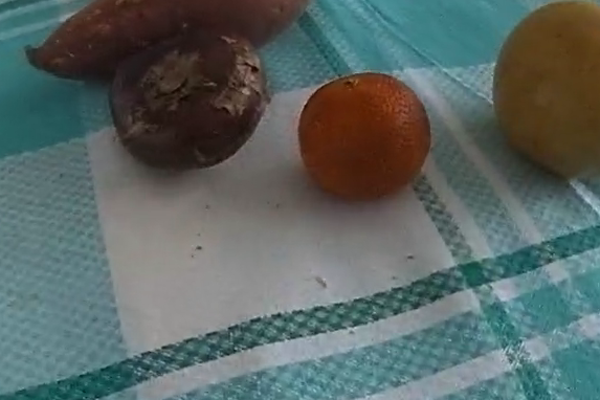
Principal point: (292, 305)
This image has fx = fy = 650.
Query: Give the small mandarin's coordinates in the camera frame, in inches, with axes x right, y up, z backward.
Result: (0.7, 1.5, -5.7)
